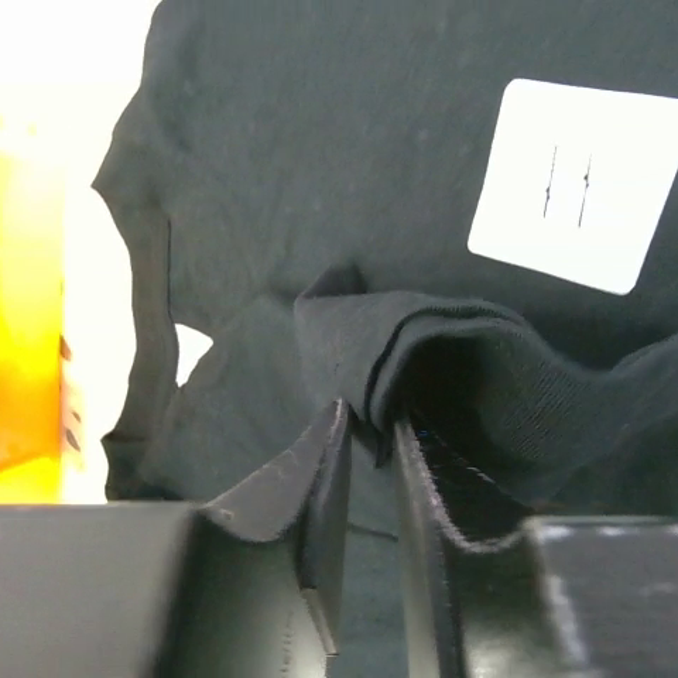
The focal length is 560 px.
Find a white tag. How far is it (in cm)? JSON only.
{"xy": [585, 161], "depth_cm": 15.1}
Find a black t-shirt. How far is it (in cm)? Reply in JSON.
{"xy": [290, 180], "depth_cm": 20.4}
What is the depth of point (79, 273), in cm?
28.3
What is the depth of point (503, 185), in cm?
16.4
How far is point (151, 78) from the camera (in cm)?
22.9
